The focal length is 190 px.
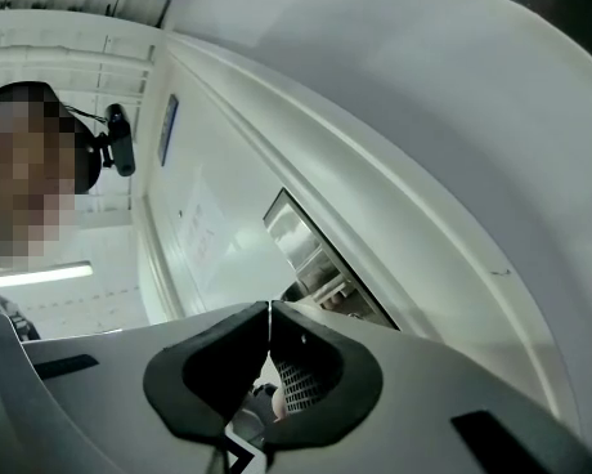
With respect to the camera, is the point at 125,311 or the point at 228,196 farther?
the point at 125,311

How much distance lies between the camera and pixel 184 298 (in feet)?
2.086

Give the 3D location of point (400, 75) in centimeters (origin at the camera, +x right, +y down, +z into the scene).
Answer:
(10.3, -14.2, 13.5)

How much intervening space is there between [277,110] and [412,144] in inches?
5.74

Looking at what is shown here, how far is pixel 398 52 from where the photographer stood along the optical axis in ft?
0.416

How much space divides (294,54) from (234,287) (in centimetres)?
42.1

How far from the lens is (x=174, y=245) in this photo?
618 millimetres

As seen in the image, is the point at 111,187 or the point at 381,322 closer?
the point at 381,322

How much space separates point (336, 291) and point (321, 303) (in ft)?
0.093

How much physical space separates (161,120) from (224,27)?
50.2 centimetres

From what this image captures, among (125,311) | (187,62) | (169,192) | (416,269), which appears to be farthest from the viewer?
(125,311)

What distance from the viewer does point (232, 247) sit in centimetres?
37.6

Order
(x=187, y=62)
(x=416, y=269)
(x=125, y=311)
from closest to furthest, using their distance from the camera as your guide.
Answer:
(x=416, y=269) → (x=187, y=62) → (x=125, y=311)

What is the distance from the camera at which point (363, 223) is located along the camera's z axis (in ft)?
0.555

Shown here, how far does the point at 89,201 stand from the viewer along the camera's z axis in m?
0.885

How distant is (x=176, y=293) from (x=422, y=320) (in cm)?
81.3

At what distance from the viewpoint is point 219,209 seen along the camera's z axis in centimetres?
38.3

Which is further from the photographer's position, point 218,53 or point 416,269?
point 218,53

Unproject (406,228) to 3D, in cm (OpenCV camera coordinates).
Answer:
(8.4, -0.5, 14.4)

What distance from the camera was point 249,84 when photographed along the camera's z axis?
0.686 feet

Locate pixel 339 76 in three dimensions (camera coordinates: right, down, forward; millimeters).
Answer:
(53, -169, 168)

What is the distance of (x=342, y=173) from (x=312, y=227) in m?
0.087

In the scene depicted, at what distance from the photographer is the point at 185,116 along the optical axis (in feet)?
1.424
